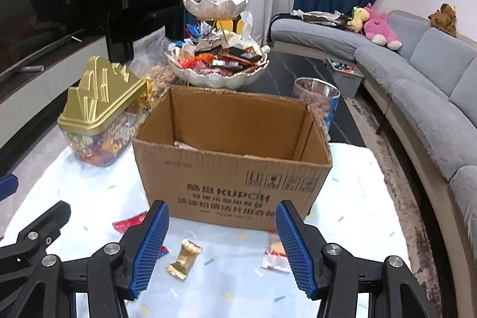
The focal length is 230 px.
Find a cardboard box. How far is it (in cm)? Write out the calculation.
Position in the image: (244, 133)
Edges: (222, 224), (240, 93)
Size in the image = √((240 - 222)² + (224 - 93)²) = 132 px
True size ≈ 20.1 cm
Distance from the camera = focal length · true size / size in the image = 230 · 20.1 / 132 = 35.0 cm
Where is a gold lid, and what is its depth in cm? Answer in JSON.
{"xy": [108, 87], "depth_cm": 39.8}
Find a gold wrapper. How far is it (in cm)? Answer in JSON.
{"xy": [178, 270], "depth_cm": 26.8}
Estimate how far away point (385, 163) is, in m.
1.03
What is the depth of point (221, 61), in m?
0.55
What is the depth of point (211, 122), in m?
0.39
